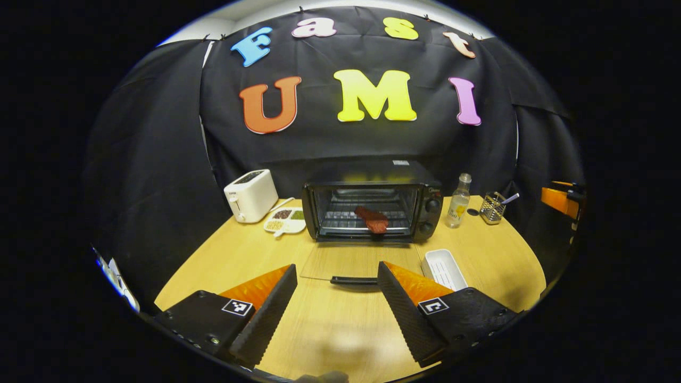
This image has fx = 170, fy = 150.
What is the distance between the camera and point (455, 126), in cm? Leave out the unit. 57.2
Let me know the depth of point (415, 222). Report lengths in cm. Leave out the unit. 37.5
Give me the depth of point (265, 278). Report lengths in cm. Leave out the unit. 10.8
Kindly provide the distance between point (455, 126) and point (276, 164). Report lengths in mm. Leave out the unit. 833
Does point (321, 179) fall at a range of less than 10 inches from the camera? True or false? false
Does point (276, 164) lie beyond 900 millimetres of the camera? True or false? false
